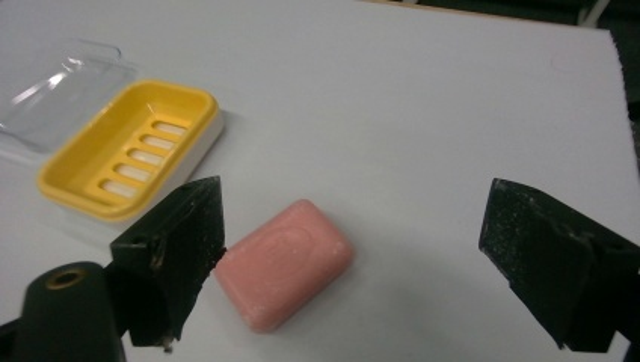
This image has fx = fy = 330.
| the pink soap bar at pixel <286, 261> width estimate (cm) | 7.4 |
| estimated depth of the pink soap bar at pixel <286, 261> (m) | 0.195 |
